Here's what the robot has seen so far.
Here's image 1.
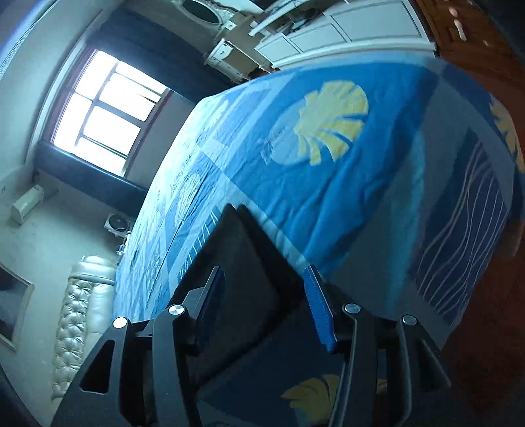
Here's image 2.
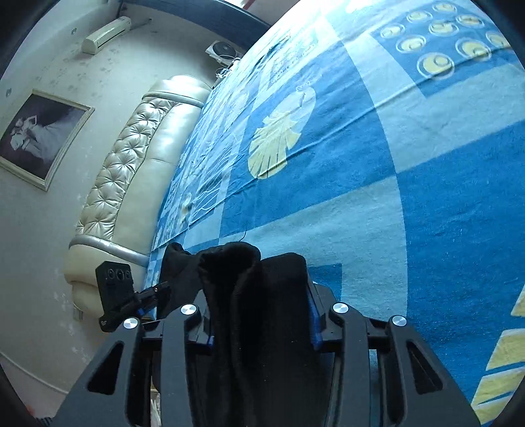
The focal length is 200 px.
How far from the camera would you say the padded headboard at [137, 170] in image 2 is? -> 106 centimeters
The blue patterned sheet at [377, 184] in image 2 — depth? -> 10 centimeters
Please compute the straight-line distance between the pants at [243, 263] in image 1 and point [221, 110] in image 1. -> 55 centimeters
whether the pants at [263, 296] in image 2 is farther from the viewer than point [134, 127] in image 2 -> no
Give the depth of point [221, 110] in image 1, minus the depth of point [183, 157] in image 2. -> -54 centimeters
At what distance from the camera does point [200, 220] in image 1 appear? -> 32 centimeters
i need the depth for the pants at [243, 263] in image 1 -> 19 centimeters
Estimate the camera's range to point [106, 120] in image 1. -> 214 centimeters
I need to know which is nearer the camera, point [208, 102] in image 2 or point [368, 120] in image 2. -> point [368, 120] in image 2
